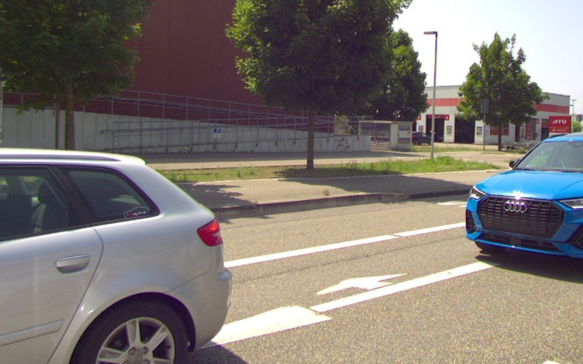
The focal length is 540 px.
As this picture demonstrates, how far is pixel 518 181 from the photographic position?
6.36 m

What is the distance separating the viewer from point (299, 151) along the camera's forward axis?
27.4 m

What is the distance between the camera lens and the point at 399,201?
42.1ft

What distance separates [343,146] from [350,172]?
12.8 meters

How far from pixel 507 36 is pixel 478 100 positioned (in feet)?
16.0

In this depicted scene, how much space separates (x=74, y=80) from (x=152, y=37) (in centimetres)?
1339

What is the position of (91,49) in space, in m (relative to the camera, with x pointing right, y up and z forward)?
(-4.43, 2.82, 11.93)

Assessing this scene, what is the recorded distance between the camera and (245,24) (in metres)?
16.9

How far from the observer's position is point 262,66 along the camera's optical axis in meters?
18.2

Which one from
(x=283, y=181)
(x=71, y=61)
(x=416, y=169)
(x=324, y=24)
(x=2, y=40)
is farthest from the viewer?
(x=416, y=169)

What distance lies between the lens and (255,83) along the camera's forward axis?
53.6 feet

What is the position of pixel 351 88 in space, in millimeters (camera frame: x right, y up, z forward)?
(1878, 2780, 16424)

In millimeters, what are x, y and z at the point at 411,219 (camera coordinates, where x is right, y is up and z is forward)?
(2214, -662, 9832)

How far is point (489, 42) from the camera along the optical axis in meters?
39.7

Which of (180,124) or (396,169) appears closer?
(396,169)

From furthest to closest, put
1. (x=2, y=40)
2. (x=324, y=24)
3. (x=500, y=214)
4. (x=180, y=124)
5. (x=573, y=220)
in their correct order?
(x=180, y=124), (x=324, y=24), (x=2, y=40), (x=500, y=214), (x=573, y=220)

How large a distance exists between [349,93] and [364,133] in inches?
739

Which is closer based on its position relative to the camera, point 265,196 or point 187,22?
point 265,196

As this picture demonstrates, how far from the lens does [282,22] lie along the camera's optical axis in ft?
51.0

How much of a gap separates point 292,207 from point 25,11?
6.59 m

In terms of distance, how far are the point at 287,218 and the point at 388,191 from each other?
4080mm

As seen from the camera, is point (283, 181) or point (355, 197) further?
point (283, 181)

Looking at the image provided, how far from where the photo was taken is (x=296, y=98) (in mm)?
16720
